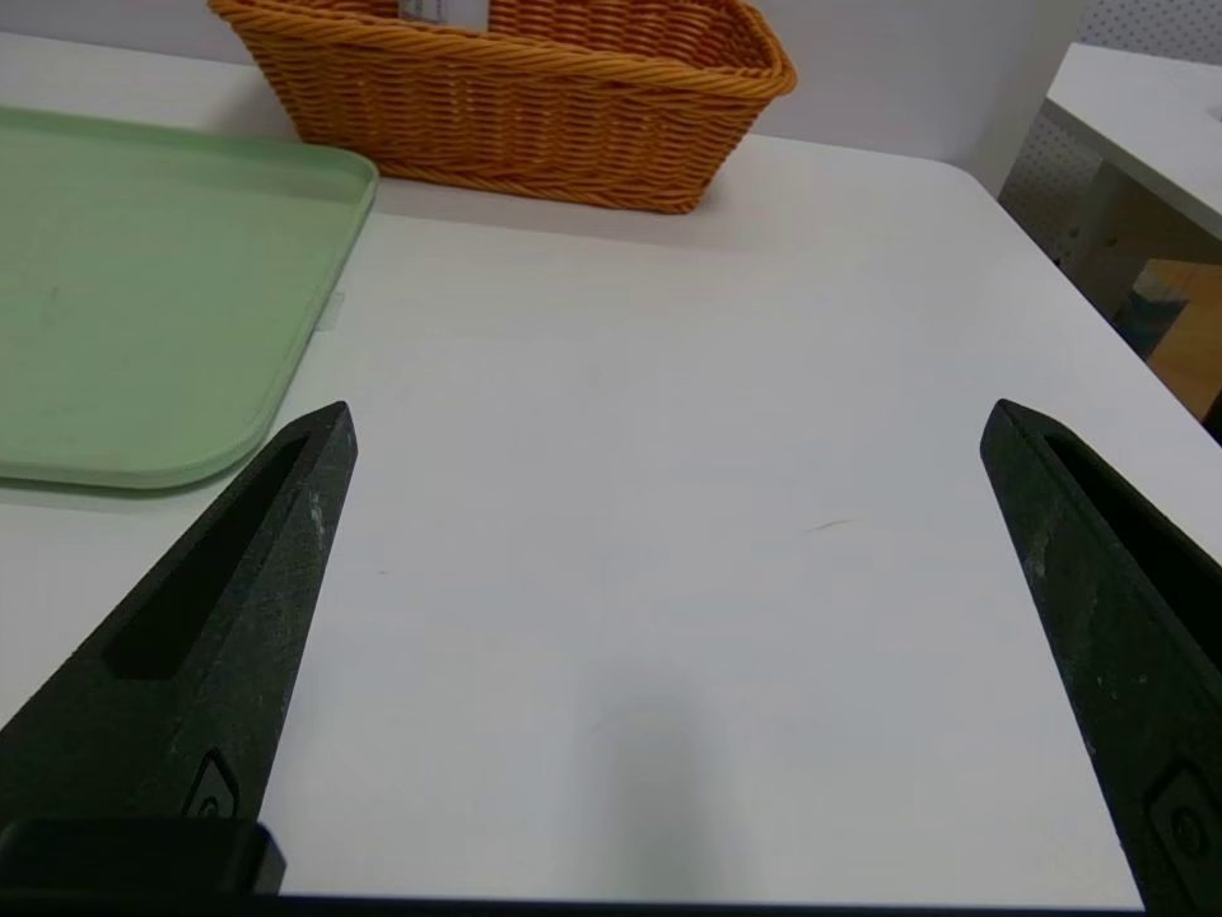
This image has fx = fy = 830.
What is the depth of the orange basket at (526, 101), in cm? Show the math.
Actual size ≈ 25.1 cm
Edges: (283, 107), (766, 107)
Apparent size = 766 - 283 = 483 px
Distance = focal length × actual size / apparent size = 830 × 25.1 / 483 = 43.1 cm
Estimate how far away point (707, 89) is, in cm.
39.4
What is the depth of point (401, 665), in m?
0.227
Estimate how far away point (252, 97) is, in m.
0.525
